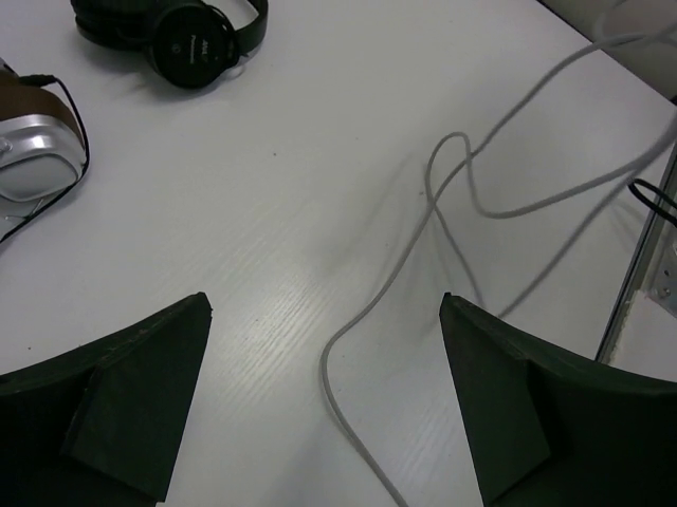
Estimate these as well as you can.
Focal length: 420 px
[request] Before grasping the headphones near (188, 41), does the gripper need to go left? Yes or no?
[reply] Yes
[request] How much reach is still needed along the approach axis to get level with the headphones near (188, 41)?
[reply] 272 mm in the pointing direction.
